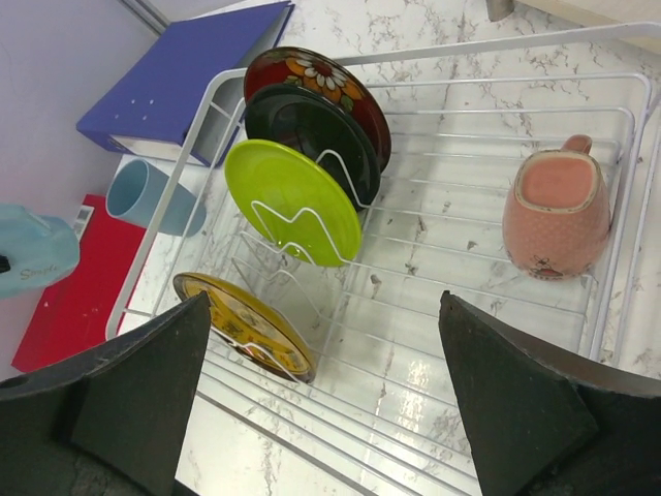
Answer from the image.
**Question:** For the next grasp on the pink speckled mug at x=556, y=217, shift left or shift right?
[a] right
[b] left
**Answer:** a

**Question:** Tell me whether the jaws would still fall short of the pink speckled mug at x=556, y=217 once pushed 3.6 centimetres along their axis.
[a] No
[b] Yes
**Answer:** b

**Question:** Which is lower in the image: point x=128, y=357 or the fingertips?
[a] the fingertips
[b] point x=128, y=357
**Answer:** b

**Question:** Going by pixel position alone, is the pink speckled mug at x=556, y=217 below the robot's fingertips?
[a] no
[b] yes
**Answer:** a

